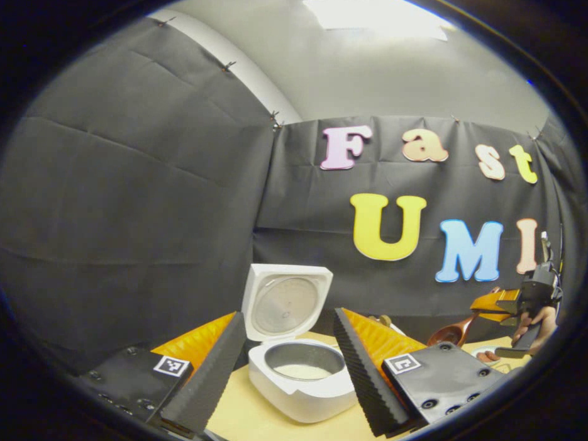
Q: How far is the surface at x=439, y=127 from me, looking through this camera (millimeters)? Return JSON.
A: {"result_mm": 816}
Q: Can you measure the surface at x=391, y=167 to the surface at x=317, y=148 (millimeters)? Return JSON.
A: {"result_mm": 476}
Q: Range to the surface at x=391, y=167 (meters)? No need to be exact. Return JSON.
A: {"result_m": 0.91}
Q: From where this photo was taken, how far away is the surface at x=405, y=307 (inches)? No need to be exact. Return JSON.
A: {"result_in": 27}
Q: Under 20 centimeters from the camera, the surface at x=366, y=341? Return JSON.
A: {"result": true}
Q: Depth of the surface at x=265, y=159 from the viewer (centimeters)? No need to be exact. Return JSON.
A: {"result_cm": 129}
